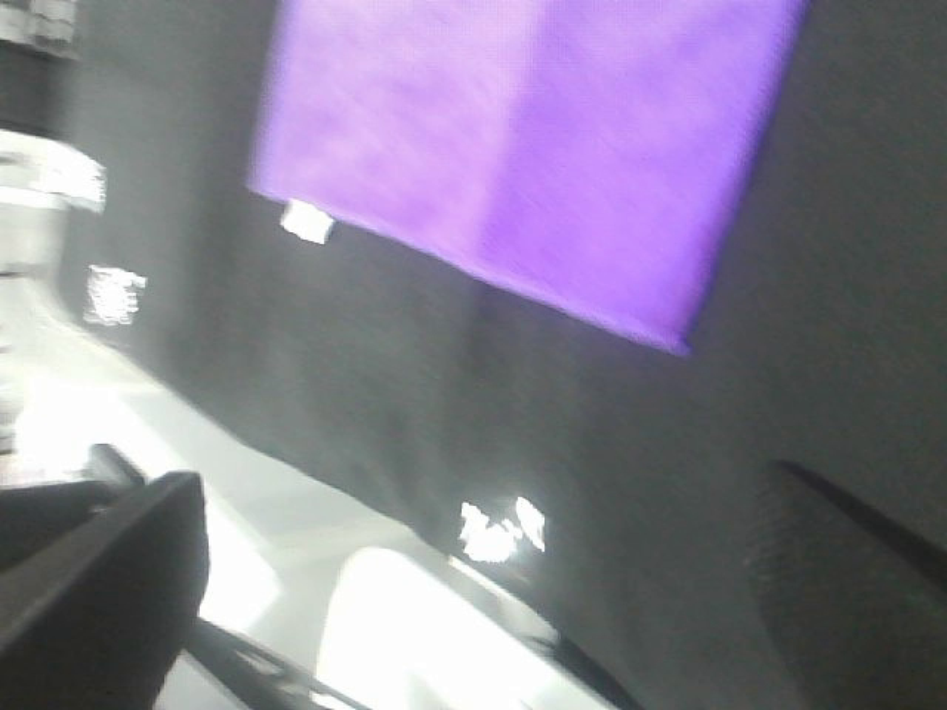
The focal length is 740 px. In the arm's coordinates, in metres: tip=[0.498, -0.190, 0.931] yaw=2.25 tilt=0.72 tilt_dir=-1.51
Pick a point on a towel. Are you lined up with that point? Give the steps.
Towel: pixel (518, 148)
Going straight down, the gripper lands at: (759, 428)
Gap right in the image: about -0.106 m
Gap up in the image: about 0.122 m
Image right, in the arm's axes = (cos(yaw), sin(yaw)) = (cos(2.25), sin(2.25)) = (-0.628, 0.778)
Image up, in the arm's axes = (-sin(yaw), cos(yaw)) = (-0.778, -0.628)
Move = gap right * image right + gap up * image up = -0.106 * (-0.628, 0.778) + 0.122 * (-0.778, -0.628) = (-0.028, -0.159) m
Target = tip + move = (0.498, -0.190) + (-0.028, -0.159) = (0.470, -0.349) m
Length of the move = sqrt((-0.028)^2 + (-0.159)^2) = 0.161 m
Lined up (within 0.02 m)? 0.161 >= 0.02, so no
